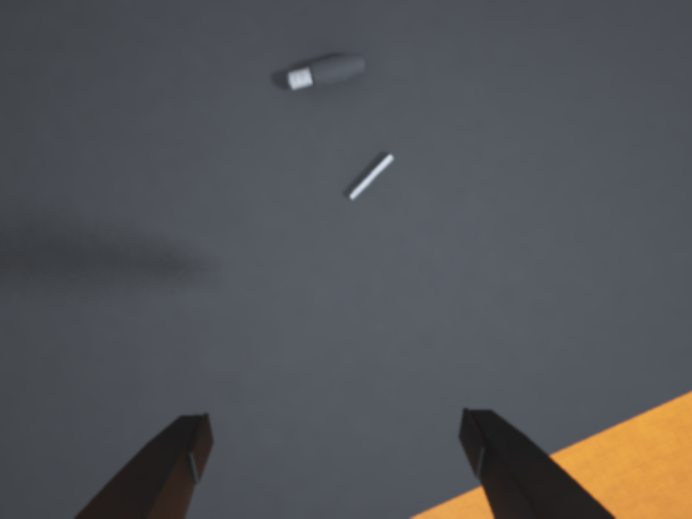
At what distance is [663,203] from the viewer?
22.5cm

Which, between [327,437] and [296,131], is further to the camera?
[327,437]

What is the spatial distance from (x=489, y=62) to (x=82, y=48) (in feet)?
0.75

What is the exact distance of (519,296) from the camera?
0.24 meters

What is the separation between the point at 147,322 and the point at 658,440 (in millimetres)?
1832

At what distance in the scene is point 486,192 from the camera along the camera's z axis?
0.716 feet

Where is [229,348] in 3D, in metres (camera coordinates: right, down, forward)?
(-0.089, 0.067, 0.252)

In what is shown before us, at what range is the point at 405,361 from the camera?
260mm

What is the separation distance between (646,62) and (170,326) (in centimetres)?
34.0

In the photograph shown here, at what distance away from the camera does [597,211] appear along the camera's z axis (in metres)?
0.23

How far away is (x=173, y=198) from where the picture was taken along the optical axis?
21.2 centimetres

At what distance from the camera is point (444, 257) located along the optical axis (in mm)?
232

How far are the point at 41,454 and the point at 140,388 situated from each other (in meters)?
0.13

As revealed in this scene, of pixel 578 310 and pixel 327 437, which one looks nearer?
pixel 578 310

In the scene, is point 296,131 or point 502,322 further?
point 502,322

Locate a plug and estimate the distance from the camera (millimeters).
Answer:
(327,71), 181 millimeters

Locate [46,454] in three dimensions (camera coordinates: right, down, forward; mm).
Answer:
(-264, 172, 284)

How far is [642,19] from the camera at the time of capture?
0.622 feet
